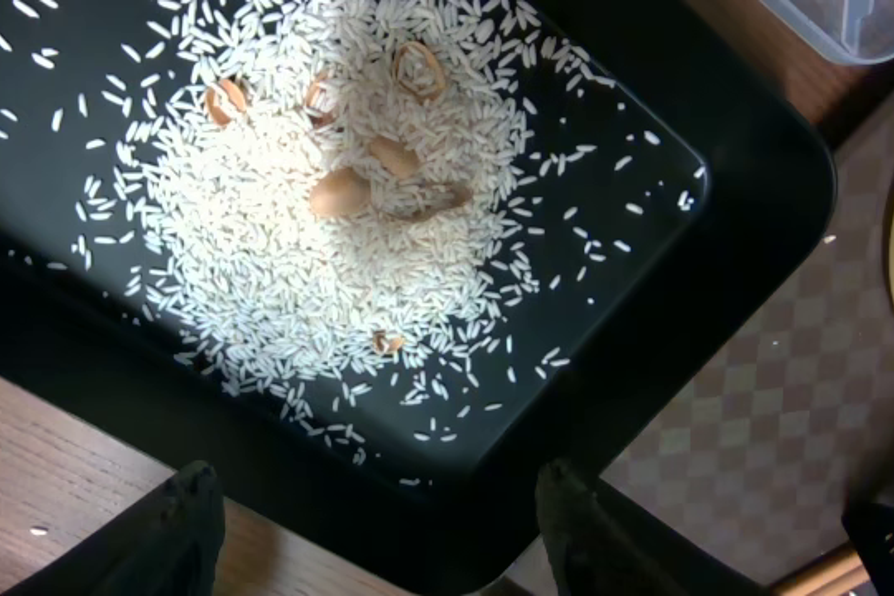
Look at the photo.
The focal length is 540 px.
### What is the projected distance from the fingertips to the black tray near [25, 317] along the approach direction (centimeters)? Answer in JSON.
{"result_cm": 8.0}

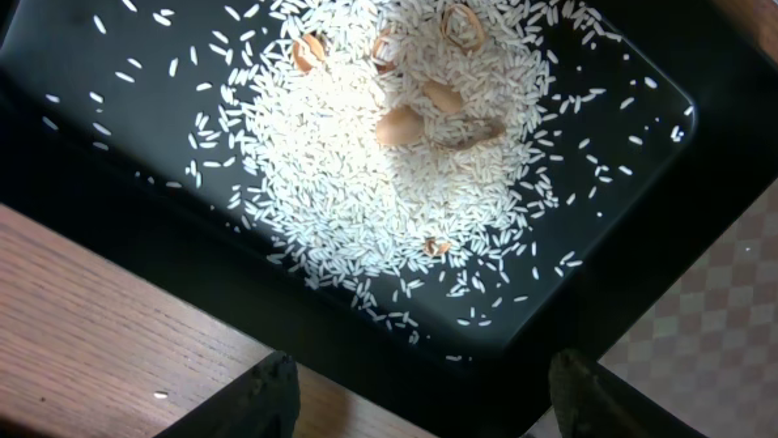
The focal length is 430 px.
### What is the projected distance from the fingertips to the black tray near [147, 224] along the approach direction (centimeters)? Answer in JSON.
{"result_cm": 8.1}

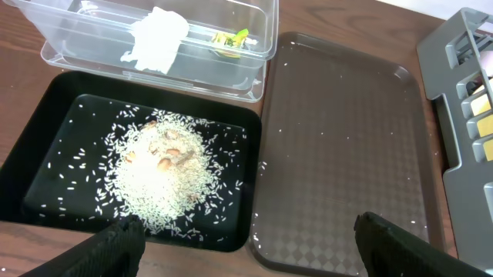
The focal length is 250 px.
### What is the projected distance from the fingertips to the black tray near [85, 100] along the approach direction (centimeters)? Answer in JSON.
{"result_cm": 26.1}

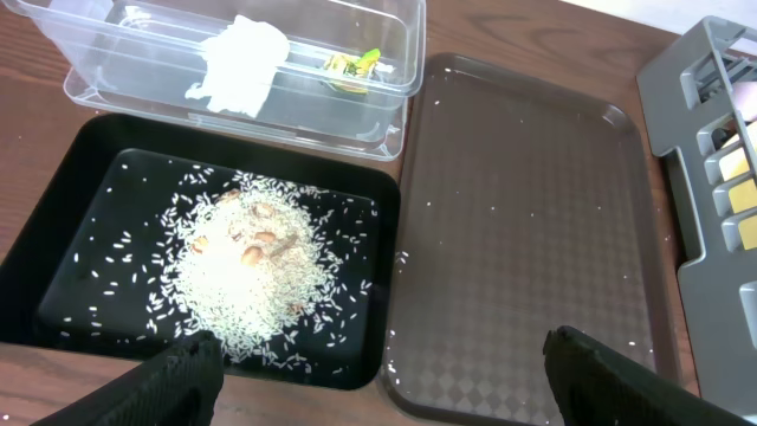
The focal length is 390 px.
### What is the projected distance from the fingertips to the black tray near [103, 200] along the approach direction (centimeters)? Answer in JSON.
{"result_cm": 22.5}

